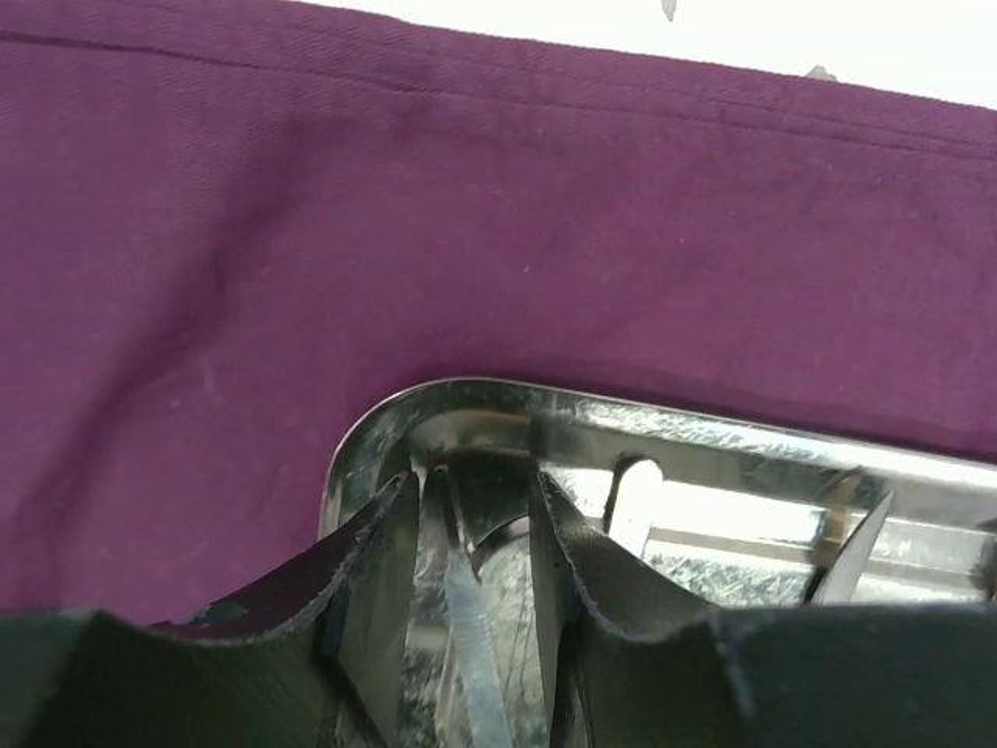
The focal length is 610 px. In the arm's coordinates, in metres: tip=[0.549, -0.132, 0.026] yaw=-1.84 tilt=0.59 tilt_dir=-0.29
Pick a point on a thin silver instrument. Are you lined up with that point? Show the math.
Thin silver instrument: at (468, 624)
Spot straight below the gripper: (475, 476)
Error right in the picture ≈ -0.002 m
Error up in the picture ≈ -0.042 m
Picture right, in the arm's axes = (cos(yaw), sin(yaw)) = (cos(-1.84), sin(-1.84)) = (-0.266, -0.964)
Picture up, in the arm's axes = (-sin(yaw), cos(yaw)) = (0.964, -0.266)
Move = error right * picture right + error up * picture up = -0.002 * (-0.266, -0.964) + (-0.042) * (0.964, -0.266) = (-0.040, 0.013) m
Target = tip + move = (0.549, -0.132) + (-0.040, 0.013) = (0.509, -0.119) m
Length of the move = sqrt((-0.040)^2 + 0.013^2) = 0.042 m
Lined up (within 0.02 m)? 0.042 >= 0.02, so no
